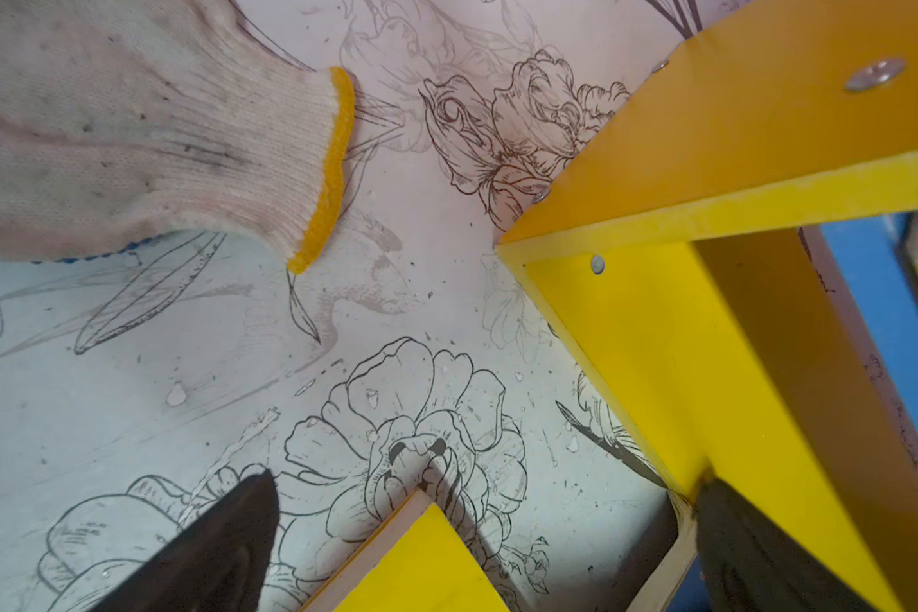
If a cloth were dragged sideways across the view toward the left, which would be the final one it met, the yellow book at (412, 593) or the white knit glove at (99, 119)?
The white knit glove
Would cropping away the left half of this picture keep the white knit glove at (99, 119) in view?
No
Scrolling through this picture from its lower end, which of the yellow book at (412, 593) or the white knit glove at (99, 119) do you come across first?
The yellow book
